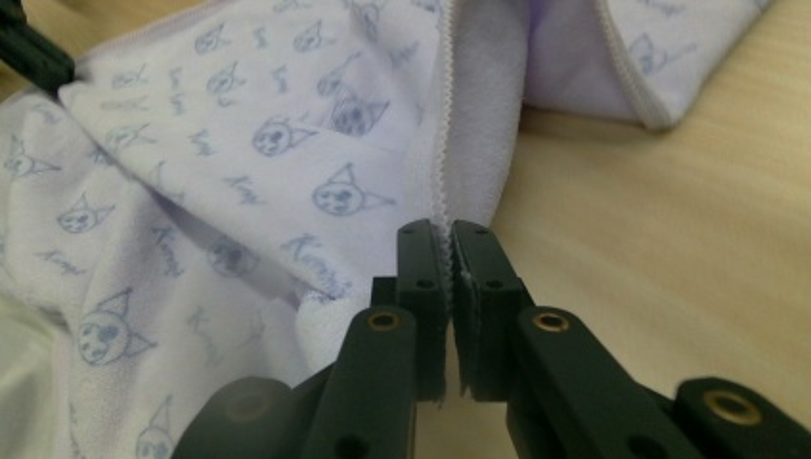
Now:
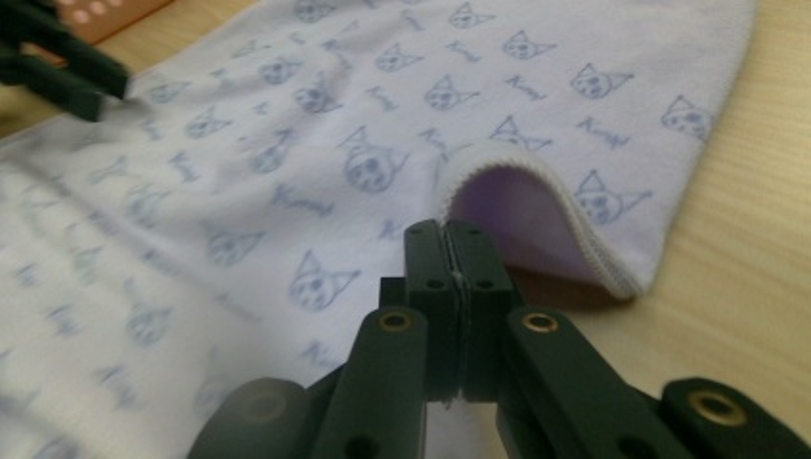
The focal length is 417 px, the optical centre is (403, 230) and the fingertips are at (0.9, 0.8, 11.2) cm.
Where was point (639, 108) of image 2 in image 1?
out of view
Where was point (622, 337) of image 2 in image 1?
[657, 159]
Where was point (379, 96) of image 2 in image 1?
out of view
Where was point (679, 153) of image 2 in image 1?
[732, 16]
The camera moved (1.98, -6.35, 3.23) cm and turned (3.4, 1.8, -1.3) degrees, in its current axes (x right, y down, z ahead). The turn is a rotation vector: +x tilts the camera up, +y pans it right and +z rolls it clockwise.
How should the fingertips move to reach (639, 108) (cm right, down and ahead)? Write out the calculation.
Same point in image 1: out of view, so can't triangulate
Depth by eye ≈ 18.4 cm
Right of the camera = (x − centre x) × depth ÷ focal length = (639 − 403) × 18.4 ÷ 417 = 10.4 cm
Down from the camera = (y − centre y) × depth ÷ focal length = (108 − 230) × 18.4 ÷ 417 = -5.4 cm
From the fingertips = (right, down, depth) − fingertips = (10.4, -5.4, 18.4) − (0.9, 0.8, 11.2) = (9.5, -6.2, 7.2) cm
Between the fingers? no
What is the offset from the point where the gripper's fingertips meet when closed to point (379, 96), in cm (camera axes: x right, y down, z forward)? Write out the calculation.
Same point in image 1: out of view, so can't triangulate
Depth by eye ≈ 22.8 cm
Right of the camera = (x − centre x) × depth ÷ focal length = (379 − 403) × 22.8 ÷ 417 = -1.3 cm
Down from the camera = (y − centre y) × depth ÷ focal length = (96 − 230) × 22.8 ÷ 417 = -7.3 cm
From the fingertips = (right, down, depth) − fingertips = (-1.3, -7.3, 22.8) − (0.9, 0.8, 11.2) = (-2.2, -8.1, 11.6) cm
Between the fingers? no
